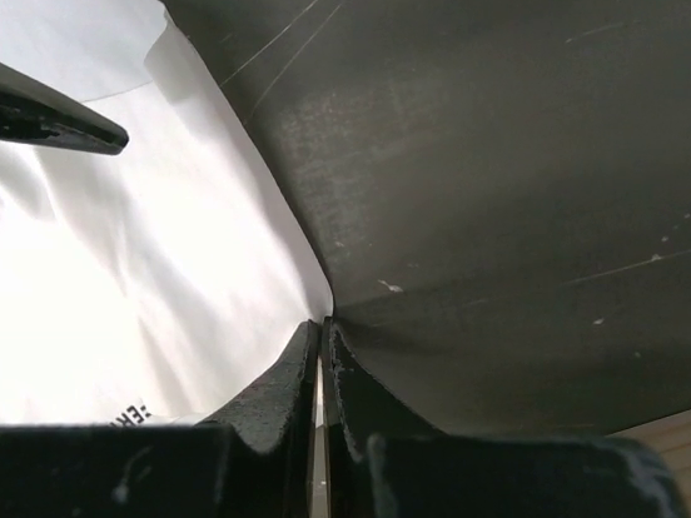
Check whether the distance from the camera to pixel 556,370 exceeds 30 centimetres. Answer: nope
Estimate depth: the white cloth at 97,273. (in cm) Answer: 16.9
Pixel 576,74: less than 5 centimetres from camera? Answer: nope
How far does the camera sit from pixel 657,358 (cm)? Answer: 12.6
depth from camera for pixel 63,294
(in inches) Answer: 7.0
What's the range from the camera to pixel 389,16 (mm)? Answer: 117
